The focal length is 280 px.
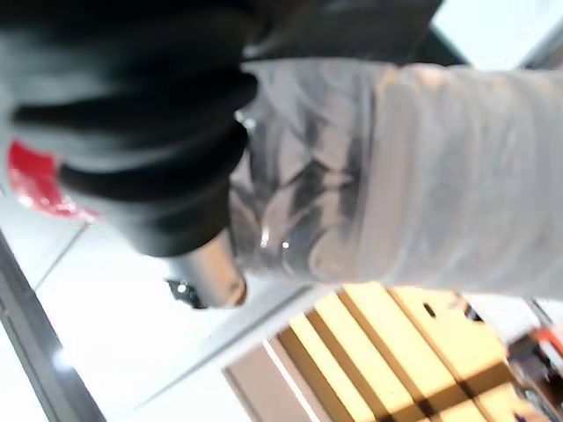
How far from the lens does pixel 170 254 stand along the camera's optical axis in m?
0.08

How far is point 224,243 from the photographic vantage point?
0.10m

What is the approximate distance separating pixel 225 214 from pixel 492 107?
10.0 centimetres

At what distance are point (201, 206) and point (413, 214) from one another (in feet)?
0.26

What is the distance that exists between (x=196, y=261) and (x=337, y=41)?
0.273 ft

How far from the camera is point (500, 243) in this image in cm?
10.5

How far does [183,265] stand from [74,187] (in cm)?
3.9

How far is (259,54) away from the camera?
0.07 m

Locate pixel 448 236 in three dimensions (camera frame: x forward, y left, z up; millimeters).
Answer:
(105, -68, -4)

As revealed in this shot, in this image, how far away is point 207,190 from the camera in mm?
67

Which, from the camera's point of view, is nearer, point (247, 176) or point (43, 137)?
point (43, 137)

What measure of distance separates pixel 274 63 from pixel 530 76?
9.5 cm

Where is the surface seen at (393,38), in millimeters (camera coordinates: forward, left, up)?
(93, -42, 63)

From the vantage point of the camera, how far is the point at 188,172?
2.48 inches

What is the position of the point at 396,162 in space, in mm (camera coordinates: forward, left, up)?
(101, -46, 23)

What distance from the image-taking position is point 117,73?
1.80 inches

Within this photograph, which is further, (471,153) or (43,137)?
(471,153)

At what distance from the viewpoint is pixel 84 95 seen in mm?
48

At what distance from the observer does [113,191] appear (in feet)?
0.20

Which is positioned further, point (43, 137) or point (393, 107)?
point (393, 107)

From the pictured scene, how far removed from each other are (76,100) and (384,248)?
10.6 centimetres
